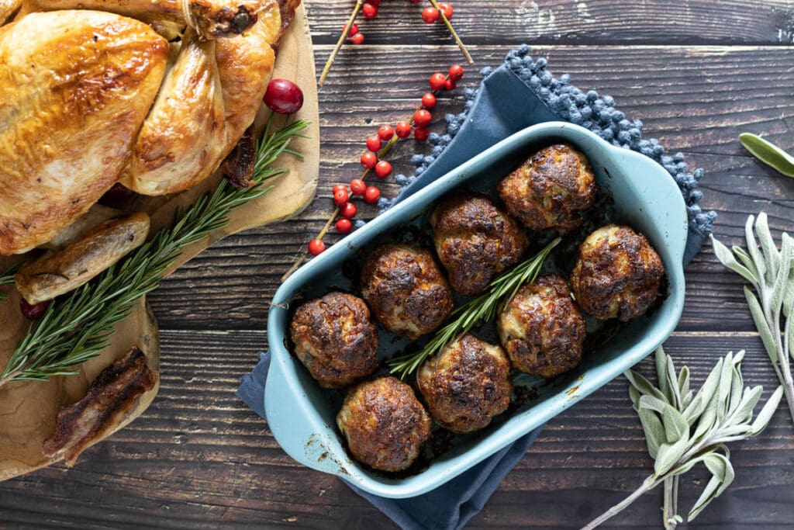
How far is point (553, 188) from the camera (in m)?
0.690
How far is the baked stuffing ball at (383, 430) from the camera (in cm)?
69.8
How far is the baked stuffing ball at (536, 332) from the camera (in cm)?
70.4
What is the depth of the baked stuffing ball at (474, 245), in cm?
69.9
